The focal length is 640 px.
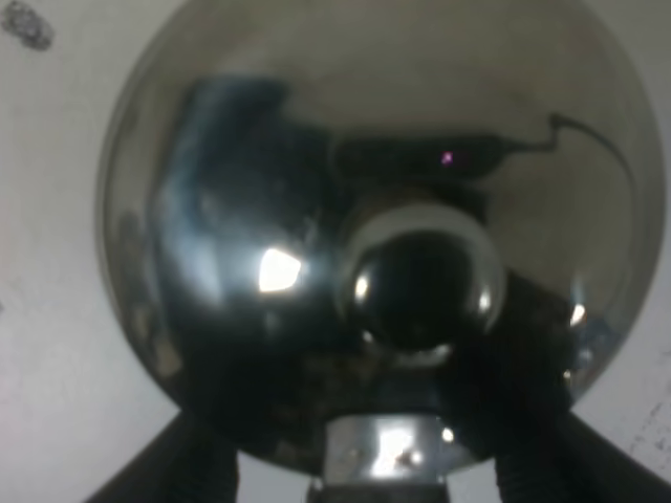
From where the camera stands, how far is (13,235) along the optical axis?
164 millimetres

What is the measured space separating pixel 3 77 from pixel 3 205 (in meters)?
0.03

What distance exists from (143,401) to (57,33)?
9.9 cm

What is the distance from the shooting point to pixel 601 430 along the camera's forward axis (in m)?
0.20

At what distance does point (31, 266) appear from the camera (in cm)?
16.7

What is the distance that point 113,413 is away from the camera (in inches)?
7.15

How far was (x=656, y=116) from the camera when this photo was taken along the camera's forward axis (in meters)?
0.17

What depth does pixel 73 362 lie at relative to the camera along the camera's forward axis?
6.93 inches

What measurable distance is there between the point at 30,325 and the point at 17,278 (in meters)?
0.01

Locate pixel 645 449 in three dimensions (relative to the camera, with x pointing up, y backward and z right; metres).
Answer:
(-0.061, -0.198, 0.094)

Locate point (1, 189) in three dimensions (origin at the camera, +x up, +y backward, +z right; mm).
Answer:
(16, -161, -84)

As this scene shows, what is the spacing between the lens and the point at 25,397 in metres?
0.18

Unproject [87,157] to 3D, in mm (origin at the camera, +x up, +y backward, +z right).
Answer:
(24, -160, -62)

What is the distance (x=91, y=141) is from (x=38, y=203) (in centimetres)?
2.1

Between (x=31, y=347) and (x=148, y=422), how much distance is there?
0.04 metres

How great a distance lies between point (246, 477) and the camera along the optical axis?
7.67 inches

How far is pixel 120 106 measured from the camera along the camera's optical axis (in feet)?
0.52
